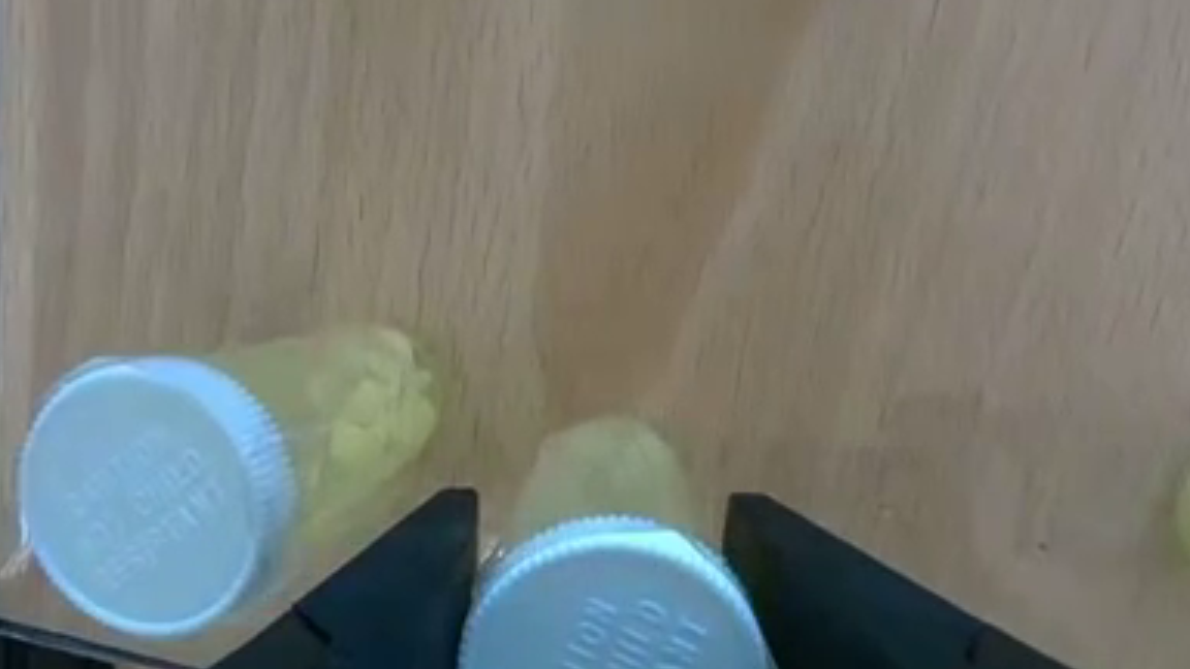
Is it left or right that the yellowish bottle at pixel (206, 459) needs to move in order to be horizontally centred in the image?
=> Right.
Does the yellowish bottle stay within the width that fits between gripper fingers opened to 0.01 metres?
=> Nope.
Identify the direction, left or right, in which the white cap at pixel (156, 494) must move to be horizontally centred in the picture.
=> Right.
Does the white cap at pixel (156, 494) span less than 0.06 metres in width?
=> Yep.
